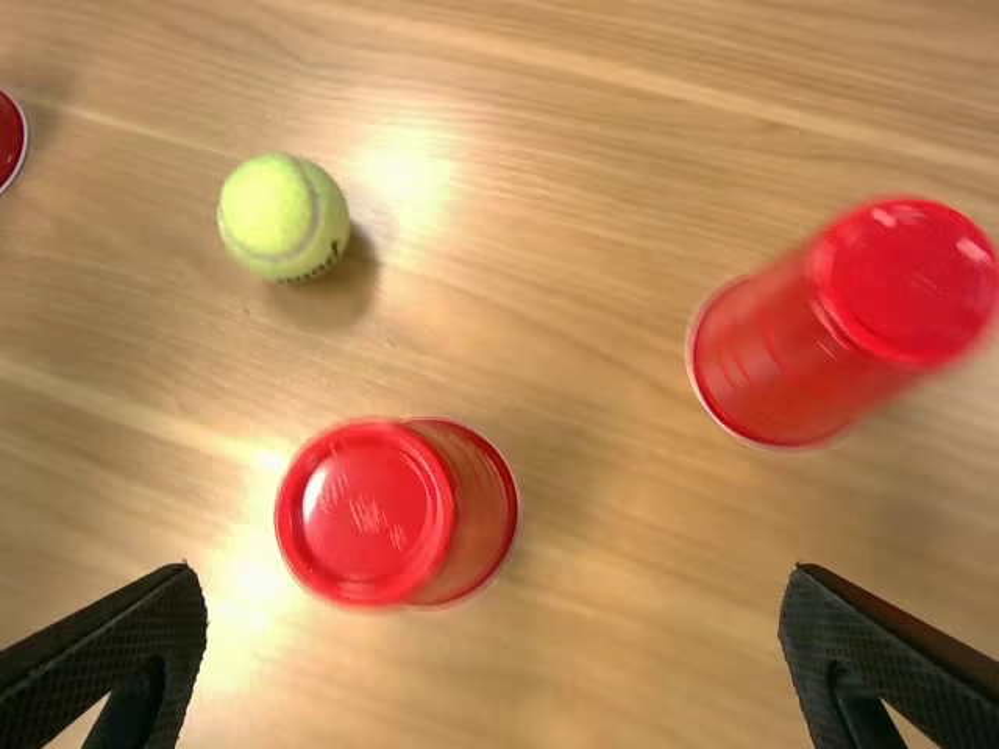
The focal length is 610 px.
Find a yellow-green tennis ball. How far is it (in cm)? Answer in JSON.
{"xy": [283, 209], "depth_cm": 28.9}
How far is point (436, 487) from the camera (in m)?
0.20
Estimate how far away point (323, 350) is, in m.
0.33
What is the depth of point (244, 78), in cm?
37.5
